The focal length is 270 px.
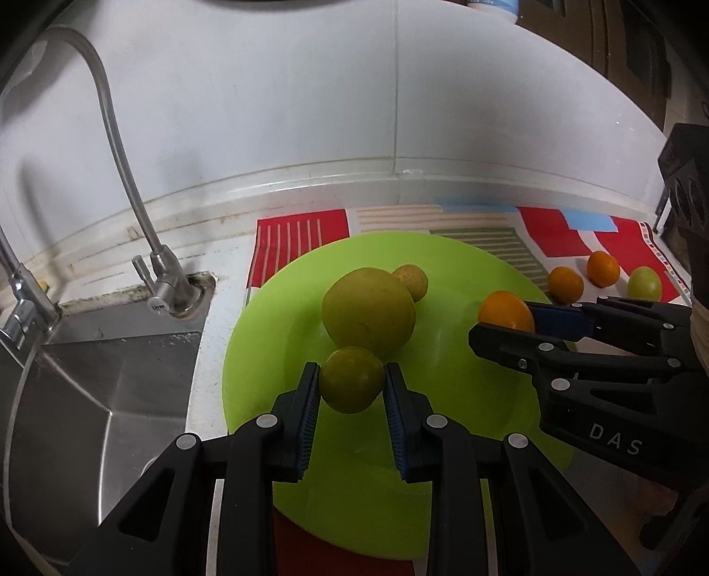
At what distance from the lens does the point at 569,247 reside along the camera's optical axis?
24.5 cm

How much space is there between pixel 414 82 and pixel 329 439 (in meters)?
0.292

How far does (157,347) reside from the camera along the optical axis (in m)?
0.194

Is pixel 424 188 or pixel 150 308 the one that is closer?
pixel 150 308

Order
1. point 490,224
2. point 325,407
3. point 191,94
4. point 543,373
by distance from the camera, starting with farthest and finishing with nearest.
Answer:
point 490,224 → point 191,94 → point 325,407 → point 543,373

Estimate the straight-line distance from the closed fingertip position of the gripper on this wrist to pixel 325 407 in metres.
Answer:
0.026

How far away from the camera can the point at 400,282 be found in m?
0.143

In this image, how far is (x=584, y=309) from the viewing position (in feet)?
0.357

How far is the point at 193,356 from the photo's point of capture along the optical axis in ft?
0.621

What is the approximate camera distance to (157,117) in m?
0.169

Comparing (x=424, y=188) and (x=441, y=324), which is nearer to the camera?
(x=441, y=324)

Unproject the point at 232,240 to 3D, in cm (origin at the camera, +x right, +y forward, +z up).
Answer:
(-12.4, 26.3, 6.4)

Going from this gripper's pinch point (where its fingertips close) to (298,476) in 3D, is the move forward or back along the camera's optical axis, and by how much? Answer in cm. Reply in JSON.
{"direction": "back", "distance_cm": 6.6}

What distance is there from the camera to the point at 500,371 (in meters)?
0.146

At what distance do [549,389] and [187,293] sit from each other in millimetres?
263

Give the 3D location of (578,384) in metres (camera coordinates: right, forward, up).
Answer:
(0.074, 0.062, -0.027)

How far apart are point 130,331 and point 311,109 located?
0.898 ft

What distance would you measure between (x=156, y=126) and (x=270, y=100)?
120 mm

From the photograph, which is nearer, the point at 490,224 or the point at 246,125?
the point at 246,125

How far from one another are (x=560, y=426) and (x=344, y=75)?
280 millimetres

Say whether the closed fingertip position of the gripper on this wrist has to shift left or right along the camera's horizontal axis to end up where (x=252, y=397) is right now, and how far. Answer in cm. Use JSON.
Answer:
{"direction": "left", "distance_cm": 5.1}

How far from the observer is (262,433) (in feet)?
0.231

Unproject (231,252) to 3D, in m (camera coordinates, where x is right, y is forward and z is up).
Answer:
(-0.118, 0.249, 0.048)

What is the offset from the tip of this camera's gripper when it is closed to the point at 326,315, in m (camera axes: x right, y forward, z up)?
(-0.012, 0.010, 0.027)

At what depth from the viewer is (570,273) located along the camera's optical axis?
0.175 metres

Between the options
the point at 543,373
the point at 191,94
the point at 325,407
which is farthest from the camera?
the point at 191,94

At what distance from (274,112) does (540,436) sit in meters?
0.315
